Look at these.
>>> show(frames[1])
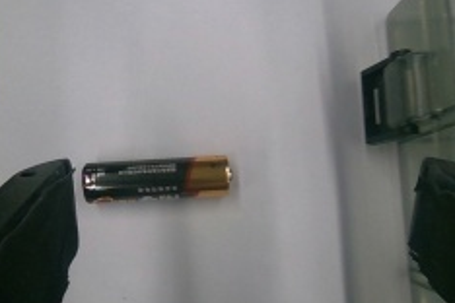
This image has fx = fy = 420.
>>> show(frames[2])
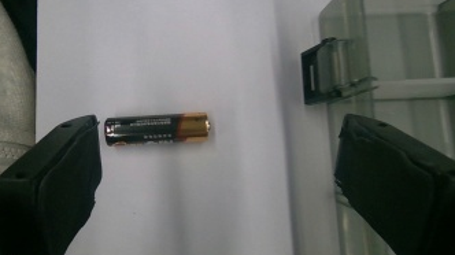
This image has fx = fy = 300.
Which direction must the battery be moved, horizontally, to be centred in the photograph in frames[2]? Right.
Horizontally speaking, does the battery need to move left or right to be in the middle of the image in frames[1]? Right.
